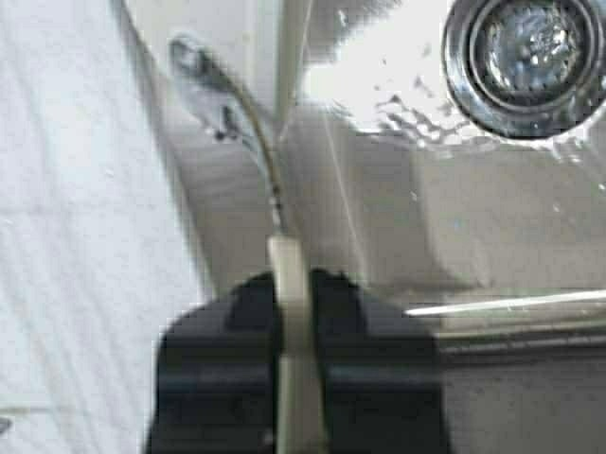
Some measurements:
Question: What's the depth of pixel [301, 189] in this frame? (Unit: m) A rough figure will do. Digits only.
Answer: 0.41

